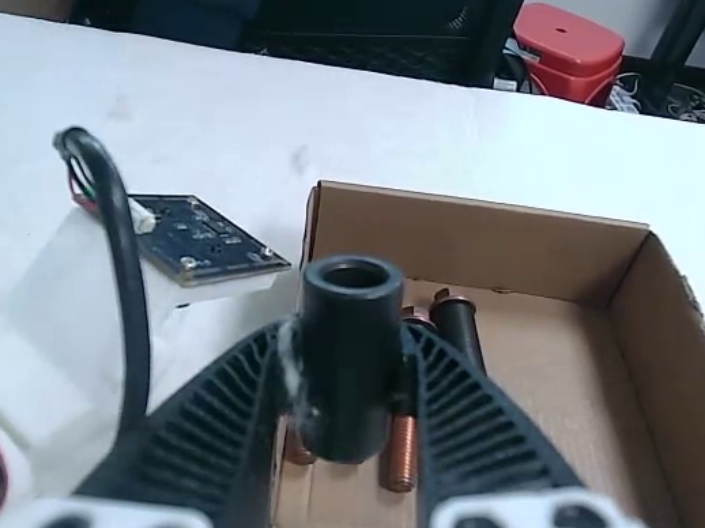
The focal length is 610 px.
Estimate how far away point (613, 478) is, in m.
0.243
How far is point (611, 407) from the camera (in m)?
0.269
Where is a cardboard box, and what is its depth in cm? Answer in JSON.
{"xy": [466, 229], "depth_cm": 28.3}
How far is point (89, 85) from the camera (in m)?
0.395
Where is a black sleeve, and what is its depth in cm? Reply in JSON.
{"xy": [350, 344], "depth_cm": 11.3}
